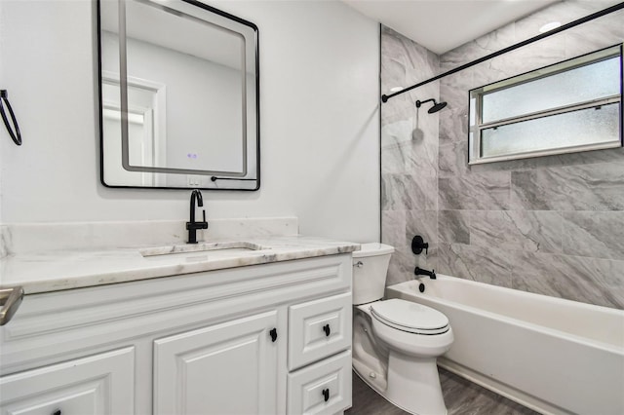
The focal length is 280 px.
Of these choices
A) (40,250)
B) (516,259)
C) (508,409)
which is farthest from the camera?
(516,259)

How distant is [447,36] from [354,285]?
2163mm

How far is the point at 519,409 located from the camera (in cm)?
153

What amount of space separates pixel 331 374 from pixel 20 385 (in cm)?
99

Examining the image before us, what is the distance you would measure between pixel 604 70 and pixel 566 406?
6.57 ft

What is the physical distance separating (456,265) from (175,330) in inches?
92.4

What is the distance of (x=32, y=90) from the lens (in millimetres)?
1078

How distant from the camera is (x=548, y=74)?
2059mm

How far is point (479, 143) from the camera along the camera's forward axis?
2.41m

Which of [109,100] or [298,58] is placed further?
[298,58]

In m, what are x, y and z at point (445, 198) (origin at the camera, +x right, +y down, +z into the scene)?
(1.20, -0.08, 2.57)

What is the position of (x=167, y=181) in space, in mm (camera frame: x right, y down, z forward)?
(-688, -123, 1354)

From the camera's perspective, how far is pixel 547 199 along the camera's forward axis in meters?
2.00

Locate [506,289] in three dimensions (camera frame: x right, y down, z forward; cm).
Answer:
(146, 62, 213)

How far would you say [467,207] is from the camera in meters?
2.42

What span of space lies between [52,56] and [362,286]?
186 cm

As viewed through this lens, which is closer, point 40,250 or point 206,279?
point 206,279

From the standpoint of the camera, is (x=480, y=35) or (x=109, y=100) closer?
(x=109, y=100)

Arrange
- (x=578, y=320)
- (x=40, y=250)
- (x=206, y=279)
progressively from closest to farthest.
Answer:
(x=206, y=279) < (x=40, y=250) < (x=578, y=320)

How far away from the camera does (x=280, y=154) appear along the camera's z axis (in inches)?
66.8

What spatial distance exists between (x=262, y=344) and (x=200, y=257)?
38 cm

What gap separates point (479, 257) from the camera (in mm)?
2352

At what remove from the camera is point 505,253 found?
221cm
